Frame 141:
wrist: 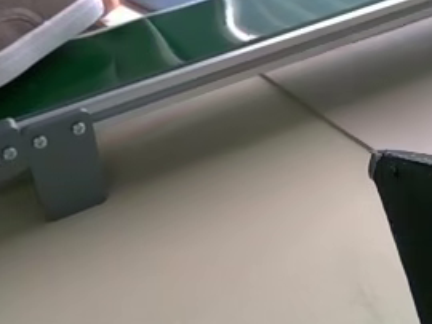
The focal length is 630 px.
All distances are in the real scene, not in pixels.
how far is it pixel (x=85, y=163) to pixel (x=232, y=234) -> 0.092 metres
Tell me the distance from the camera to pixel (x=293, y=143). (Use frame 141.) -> Close to 0.420 metres.
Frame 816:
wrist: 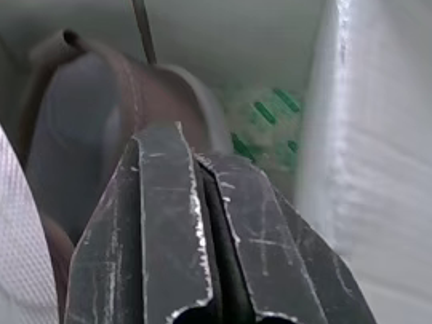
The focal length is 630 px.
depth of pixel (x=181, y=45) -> 0.232 metres.
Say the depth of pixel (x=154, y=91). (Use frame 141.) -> Somewhere near 0.356 metres.
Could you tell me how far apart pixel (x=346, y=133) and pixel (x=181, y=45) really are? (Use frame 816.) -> Looks like 0.094 metres.
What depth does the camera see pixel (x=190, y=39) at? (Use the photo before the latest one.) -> It's roughly 0.376 metres from the lens.
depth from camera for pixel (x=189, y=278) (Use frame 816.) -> Looks like 0.063 metres.
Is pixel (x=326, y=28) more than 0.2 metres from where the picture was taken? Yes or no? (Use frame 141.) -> yes
